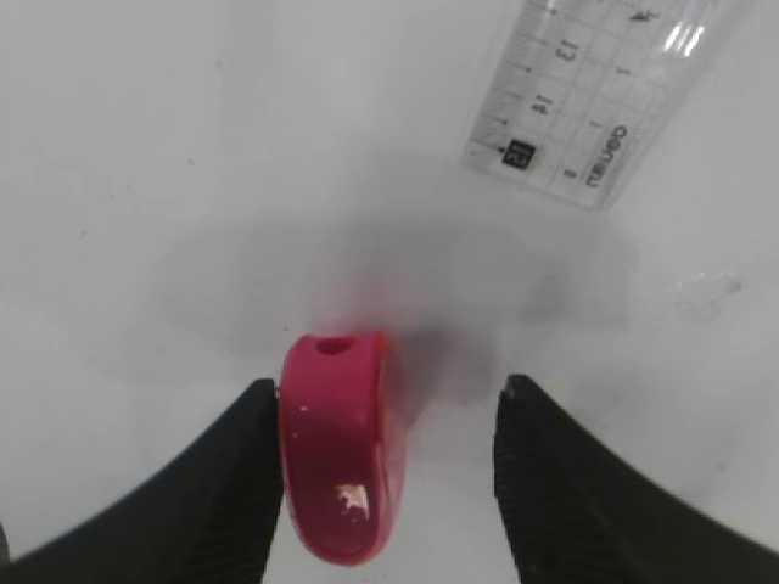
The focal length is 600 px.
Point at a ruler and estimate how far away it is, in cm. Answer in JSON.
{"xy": [590, 73], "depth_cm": 11.0}
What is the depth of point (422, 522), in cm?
15.1
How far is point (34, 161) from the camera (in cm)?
12.7
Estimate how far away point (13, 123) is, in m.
0.124
